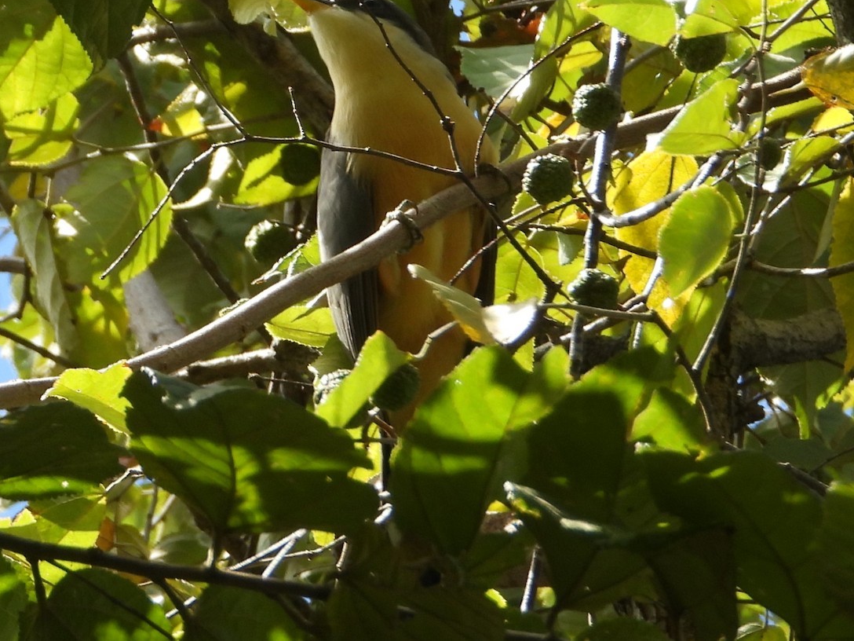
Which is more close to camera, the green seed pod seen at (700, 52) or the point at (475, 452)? point at (475, 452)
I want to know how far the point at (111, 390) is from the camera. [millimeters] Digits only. 511
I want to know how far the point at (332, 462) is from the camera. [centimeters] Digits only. 48.0
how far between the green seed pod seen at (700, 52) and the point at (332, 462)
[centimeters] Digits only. 27.9
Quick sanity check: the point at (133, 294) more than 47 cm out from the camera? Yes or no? Yes.
